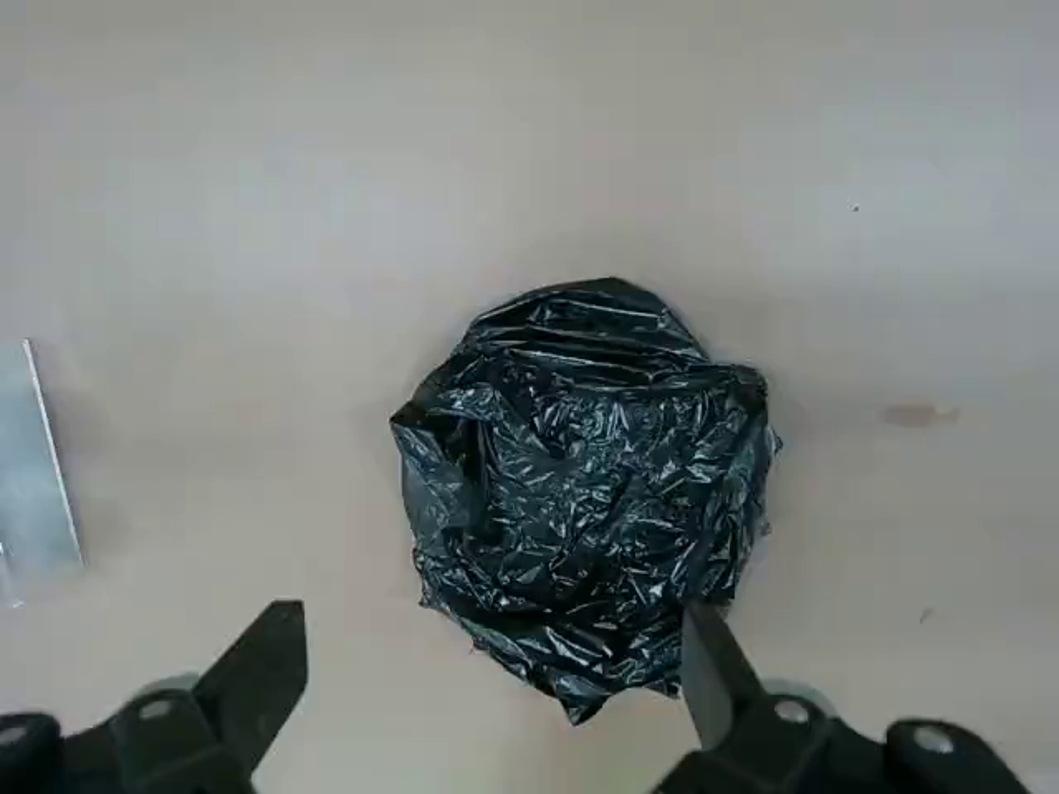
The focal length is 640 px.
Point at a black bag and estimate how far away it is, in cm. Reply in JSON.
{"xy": [588, 497], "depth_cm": 59.9}
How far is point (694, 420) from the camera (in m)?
0.567
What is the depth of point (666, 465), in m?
0.584
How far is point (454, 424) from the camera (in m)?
0.555
